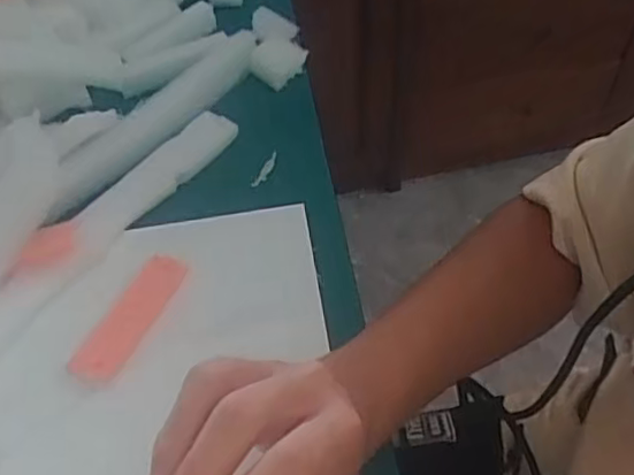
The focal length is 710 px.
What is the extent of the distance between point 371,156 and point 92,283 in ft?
3.471

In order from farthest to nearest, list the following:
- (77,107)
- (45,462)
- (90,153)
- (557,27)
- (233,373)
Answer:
(557,27) > (77,107) > (90,153) > (45,462) > (233,373)

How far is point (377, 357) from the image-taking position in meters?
0.360

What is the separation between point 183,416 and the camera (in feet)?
0.828

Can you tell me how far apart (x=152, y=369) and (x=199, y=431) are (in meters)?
0.167

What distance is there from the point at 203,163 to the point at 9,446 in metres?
0.219

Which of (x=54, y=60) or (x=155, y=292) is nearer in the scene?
(x=155, y=292)

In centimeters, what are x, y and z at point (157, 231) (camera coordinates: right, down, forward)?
(-10.5, -0.4, 46.3)

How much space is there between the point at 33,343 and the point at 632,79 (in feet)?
4.030

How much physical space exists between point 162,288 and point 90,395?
7.4 centimetres

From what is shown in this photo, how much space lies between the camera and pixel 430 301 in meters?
0.400

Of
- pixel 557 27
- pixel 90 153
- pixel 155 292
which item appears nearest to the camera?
pixel 155 292

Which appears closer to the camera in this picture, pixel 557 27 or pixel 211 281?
pixel 211 281

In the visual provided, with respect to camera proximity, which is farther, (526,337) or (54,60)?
(54,60)

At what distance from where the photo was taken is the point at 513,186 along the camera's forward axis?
1448 mm

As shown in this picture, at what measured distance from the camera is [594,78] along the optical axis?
129.5 centimetres

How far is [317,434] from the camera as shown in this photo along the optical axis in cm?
25.2

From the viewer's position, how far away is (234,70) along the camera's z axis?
0.537 meters

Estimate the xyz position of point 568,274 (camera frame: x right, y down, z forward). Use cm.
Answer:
(15.1, 2.2, 43.2)

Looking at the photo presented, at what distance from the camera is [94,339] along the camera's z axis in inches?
16.21

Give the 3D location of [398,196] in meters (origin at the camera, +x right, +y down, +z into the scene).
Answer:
(0.158, -0.081, 1.384)

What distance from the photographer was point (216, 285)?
1.439ft

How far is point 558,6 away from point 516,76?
0.463 feet
